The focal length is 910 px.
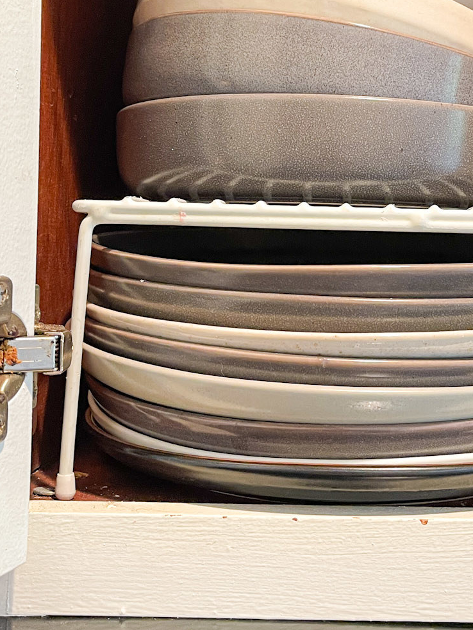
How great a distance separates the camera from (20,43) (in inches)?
21.5

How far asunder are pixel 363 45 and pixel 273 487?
320mm

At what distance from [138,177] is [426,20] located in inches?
10.1

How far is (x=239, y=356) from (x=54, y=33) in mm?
355

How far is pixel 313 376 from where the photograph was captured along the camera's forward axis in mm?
618

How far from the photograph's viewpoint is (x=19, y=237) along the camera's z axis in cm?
56

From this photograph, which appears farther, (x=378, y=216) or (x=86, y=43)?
(x=86, y=43)

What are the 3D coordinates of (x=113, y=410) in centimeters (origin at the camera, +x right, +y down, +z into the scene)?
(-9, 7, 70)

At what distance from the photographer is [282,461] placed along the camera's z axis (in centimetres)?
63

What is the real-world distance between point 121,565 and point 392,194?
32 cm

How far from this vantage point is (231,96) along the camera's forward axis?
664 mm

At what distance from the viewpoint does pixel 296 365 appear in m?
0.62

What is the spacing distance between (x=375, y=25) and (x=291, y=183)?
0.44 ft

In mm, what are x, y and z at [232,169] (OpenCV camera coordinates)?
(-3, -108, 676)

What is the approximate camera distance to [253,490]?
65 cm

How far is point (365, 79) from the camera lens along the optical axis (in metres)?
0.65

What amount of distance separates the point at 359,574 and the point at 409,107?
1.06 ft

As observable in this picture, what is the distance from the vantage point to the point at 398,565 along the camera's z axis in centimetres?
61

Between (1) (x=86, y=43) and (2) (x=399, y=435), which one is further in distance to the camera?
(1) (x=86, y=43)

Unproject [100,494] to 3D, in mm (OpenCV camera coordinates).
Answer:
(-96, 127, 697)

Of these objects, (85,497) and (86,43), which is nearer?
(85,497)
